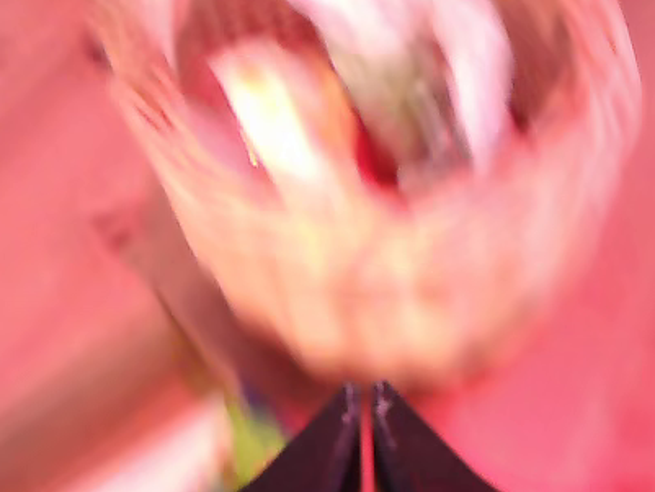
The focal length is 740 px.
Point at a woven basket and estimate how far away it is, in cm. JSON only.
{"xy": [391, 290], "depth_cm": 23.9}
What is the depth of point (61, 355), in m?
0.35
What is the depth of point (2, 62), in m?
0.47
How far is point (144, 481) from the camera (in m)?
0.31
